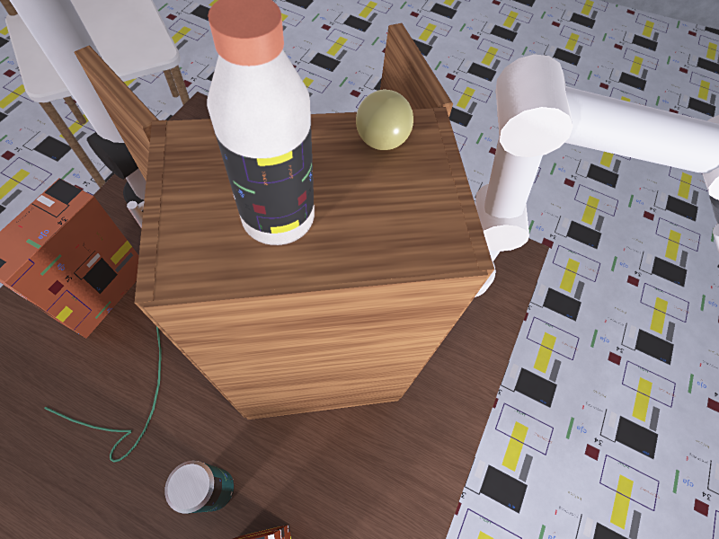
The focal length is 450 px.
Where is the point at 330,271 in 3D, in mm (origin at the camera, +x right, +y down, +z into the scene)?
(-19, 1, 301)

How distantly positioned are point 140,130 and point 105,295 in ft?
1.392

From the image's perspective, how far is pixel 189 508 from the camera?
1.605 ft

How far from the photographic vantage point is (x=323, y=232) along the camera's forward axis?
314 millimetres

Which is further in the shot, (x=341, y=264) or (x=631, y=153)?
(x=631, y=153)

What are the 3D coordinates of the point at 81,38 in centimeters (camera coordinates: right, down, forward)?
(-33.3, -27.7, 54.2)

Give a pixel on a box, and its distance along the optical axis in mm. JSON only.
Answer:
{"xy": [67, 258], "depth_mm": 591}

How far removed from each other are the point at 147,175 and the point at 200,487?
35.4cm

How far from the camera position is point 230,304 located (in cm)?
29.5

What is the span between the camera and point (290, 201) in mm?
269

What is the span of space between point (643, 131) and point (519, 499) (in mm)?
1181

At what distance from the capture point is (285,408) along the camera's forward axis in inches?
24.52

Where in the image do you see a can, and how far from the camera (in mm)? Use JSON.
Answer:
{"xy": [199, 488], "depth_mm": 498}

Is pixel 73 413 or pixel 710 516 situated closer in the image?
pixel 73 413

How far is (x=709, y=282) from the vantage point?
1683 millimetres

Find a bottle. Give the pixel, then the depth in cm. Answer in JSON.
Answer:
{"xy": [261, 121], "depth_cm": 21.2}

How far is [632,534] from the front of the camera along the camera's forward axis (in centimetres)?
128.1

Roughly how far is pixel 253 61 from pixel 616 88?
8.036 ft

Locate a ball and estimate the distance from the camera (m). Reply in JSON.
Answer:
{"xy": [385, 119], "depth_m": 0.317}

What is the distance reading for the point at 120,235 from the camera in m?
0.663
